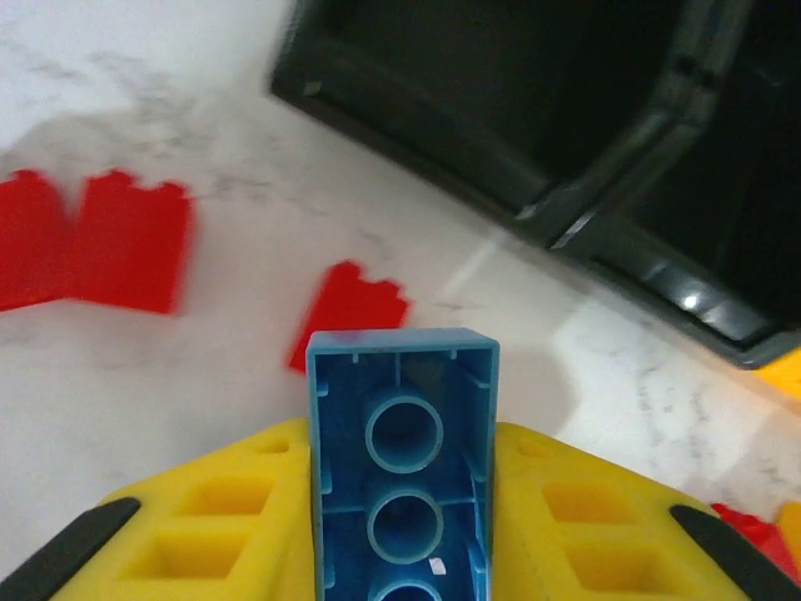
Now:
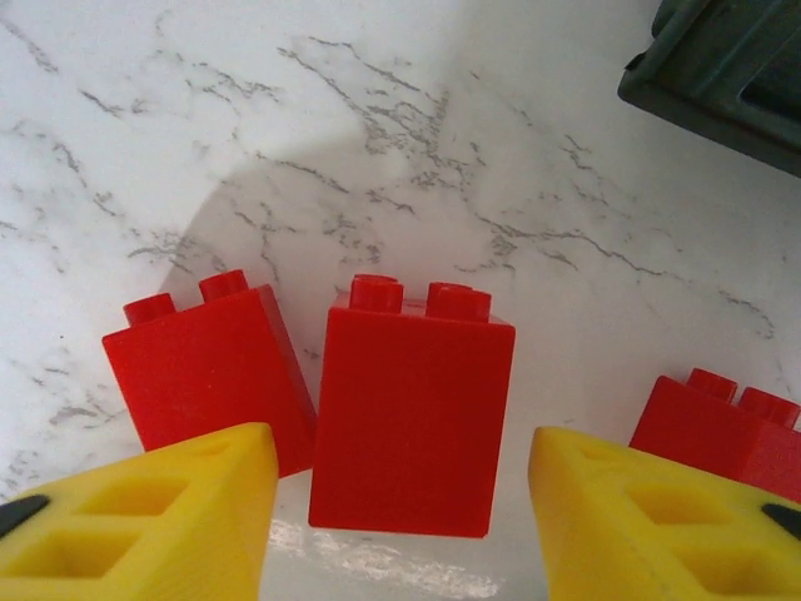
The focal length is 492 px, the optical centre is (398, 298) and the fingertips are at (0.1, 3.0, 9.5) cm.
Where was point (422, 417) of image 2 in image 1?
[136, 242]
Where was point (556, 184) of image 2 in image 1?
[258, 155]
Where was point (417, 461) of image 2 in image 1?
[130, 266]
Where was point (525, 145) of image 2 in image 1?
[239, 131]
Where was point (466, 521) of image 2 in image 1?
[158, 302]
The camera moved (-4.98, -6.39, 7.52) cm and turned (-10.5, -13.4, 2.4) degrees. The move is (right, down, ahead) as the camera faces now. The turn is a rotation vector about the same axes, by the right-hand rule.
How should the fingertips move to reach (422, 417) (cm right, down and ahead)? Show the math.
Same point in image 1: (136, 242)
Lens distortion: small
Corrected for the turn = (136, 242) rotated by (10.5, 13.4, -2.4) degrees = (260, 165)
Disparity in y = 165 − 417 = -252 px
Pixels from centre = 165 − 298 = -133 px
Depth = (focal length × move down − pixels from centre × move ahead) / disparity = (492 × (-6.39) − (-133) × 7.52) / (-252) = (-3143.88 − (-1000.16)) / (-252) = -2143.72 / (-252) = 8.5 cm
Right of the camera = (x − centre x) × depth / focal length = (422 − 398) × 8.5 / 492 = 0.4 cm
Down from the camera = (y − centre y) × depth / focal length = (417 − 298) × 8.5 / 492 = 2.1 cm
From the fingertips = (right, down, depth) − fingertips = (0.4, 2.1, 8.5) − (0.1, 3.0, 9.5) = (0.3, -0.9, -1.0) cm
Would the fingertips close on that exact spot? maybe
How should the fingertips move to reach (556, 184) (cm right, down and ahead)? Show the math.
Same point in image 1: (258, 155)
Lens distortion: small
Corrected for the turn = (258, 155) rotated by (10.5, 13.4, -2.4) degrees = (363, 62)
Disparity in x = 363 − 556 = -193 px
Pixels from centre = 363 − 398 = -35 px
Depth = (focal length × move right − pixels from centre × move ahead) / disparity = (492 × (-4.98) − (-35) × 7.52) / (-193) = (-2450.16 − (-263.2)) / (-193) = -2186.96 / (-193) = 11.3 cm
Right of the camera = (x − centre x) × depth / focal length = (556 − 398) × 11.3 / 492 = 3.6 cm
Down from the camera = (y − centre y) × depth / focal length = (184 − 298) × 11.3 / 492 = -2.6 cm
From the fingertips = (right, down, depth) − fingertips = (3.6, -2.6, 11.3) − (0.1, 3.0, 9.5) = (3.5, -5.6, 1.8) cm
Would the fingertips close on that exact spot? no
